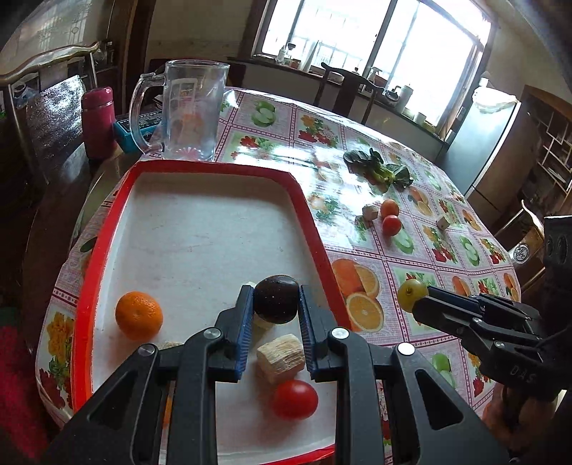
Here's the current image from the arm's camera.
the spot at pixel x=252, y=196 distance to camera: 10.8 in.
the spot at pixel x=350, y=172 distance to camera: 15.9 in.
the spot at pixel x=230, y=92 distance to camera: 16.2 in.
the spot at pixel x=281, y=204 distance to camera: 11.0 in.
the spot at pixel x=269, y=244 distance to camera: 9.2 in.
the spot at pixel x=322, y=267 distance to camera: 8.1 in.
